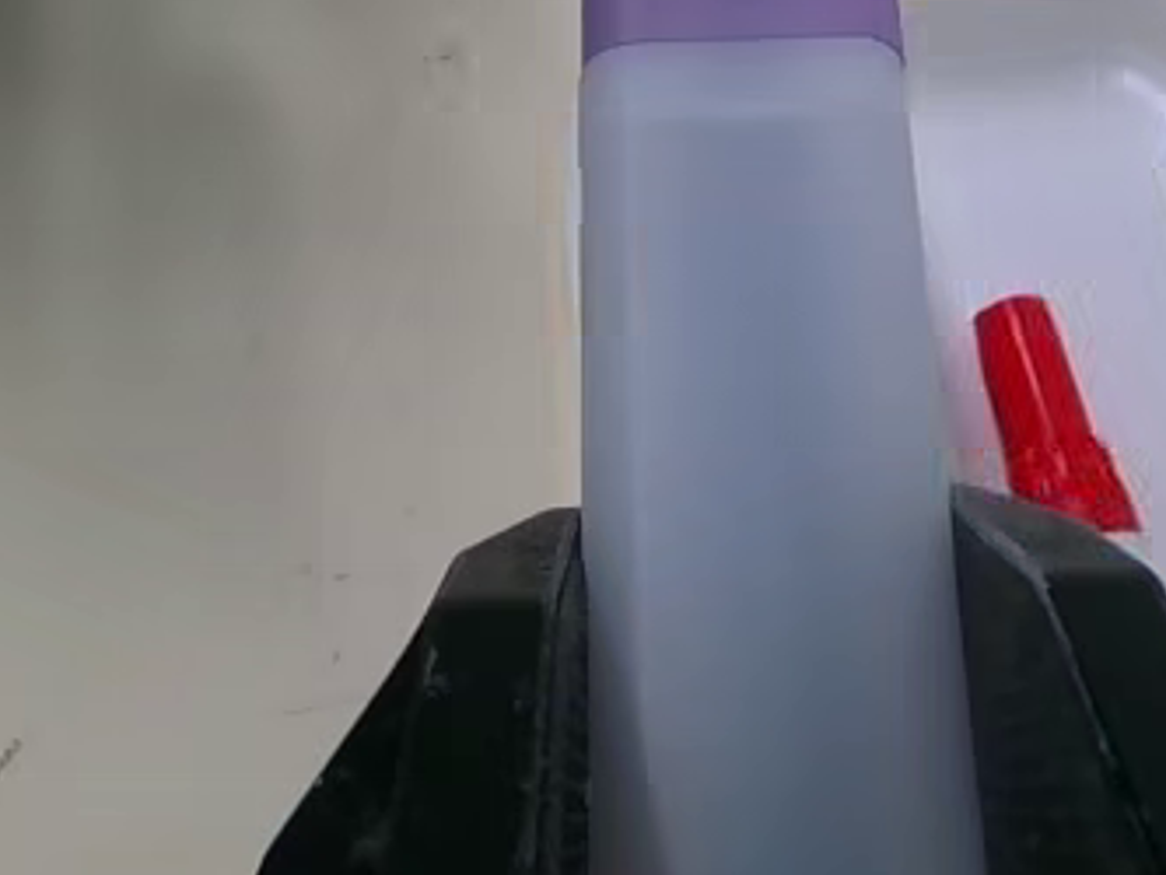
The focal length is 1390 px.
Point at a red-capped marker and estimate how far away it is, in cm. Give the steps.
Location: (1052, 418)
Opposite edges: (998, 444), (1086, 407)
Size in the image = √((1086 − 998)² + (444 − 407)²) = 95 px
Real size ≈ 1.2 cm
Distance from the camera = focal length × real size / size in the image = 1390 × 1.2 / 95 = 17.6 cm
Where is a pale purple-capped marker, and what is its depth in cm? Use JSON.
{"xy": [751, 432], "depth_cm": 9.0}
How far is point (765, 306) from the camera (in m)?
0.093
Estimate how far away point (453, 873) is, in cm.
6.3
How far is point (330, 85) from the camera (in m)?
0.210
